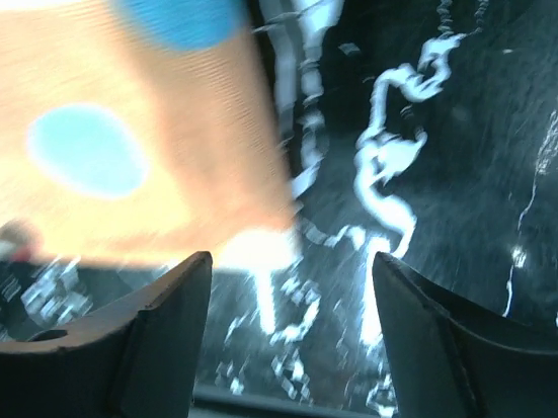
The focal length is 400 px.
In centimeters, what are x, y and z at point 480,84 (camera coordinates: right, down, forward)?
(6.7, -4.1, 12.7)

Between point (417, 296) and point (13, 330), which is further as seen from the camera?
point (13, 330)

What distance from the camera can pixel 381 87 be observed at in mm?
136

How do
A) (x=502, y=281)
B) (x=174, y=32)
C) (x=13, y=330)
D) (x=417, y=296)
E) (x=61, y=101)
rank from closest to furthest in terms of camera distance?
(x=417, y=296), (x=174, y=32), (x=61, y=101), (x=502, y=281), (x=13, y=330)

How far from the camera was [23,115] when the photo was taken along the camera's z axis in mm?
154

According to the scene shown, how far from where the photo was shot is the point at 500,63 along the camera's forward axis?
12.2 cm

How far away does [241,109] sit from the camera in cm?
13.9

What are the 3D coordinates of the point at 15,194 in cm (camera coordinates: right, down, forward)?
(-11.9, -0.6, 18.3)

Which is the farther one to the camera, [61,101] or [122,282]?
[122,282]

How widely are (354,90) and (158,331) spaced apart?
0.328ft

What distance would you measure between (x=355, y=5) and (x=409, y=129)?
46 millimetres

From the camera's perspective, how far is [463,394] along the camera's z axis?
0.070m

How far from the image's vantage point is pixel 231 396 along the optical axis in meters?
0.297

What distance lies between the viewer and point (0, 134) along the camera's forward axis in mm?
162

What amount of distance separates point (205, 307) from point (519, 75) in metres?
0.130

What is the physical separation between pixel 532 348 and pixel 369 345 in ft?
0.581

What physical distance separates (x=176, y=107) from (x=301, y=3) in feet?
0.176

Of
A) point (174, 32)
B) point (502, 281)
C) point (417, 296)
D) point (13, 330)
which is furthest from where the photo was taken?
point (13, 330)

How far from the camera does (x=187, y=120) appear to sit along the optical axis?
141 millimetres

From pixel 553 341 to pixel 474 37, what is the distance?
0.095m

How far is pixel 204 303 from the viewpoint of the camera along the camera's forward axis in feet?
0.454

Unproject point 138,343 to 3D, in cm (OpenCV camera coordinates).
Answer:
(-2.9, 2.8, 8.2)

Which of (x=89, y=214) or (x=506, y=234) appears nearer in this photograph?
(x=506, y=234)
